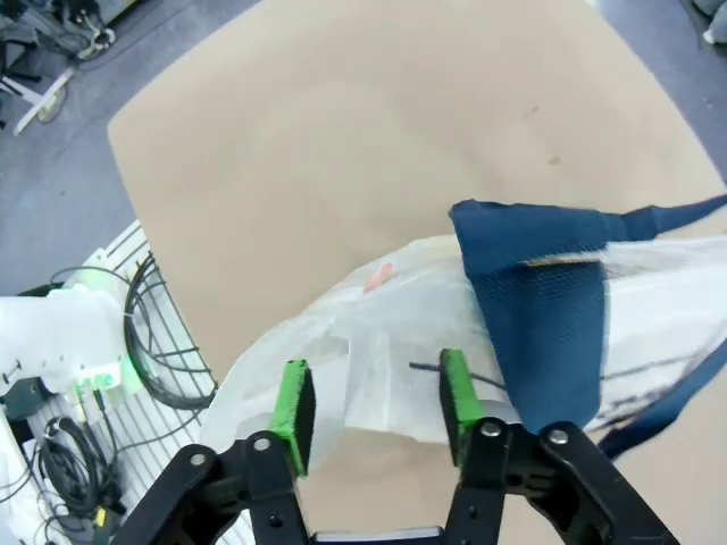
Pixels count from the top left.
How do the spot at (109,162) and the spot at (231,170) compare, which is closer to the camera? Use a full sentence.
Measured from the camera, the closer of the spot at (109,162) and the spot at (231,170) is the spot at (231,170).
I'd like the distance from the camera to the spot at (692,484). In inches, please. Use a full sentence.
The estimated depth of the spot at (692,484) from the camera is 12.7 inches.
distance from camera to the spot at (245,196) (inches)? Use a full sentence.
The z-distance from the camera to the spot at (245,196) is 16.4 inches.
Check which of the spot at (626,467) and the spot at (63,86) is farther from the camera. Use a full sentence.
Given the spot at (626,467) and the spot at (63,86), the farther one from the lens is the spot at (63,86).
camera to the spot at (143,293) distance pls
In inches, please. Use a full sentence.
From where the picture was taken, the spot at (143,293) is about 22.4 inches away.
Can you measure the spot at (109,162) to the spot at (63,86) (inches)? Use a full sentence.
The segment joining the spot at (109,162) and the spot at (63,86) has a length of 28.3 inches.
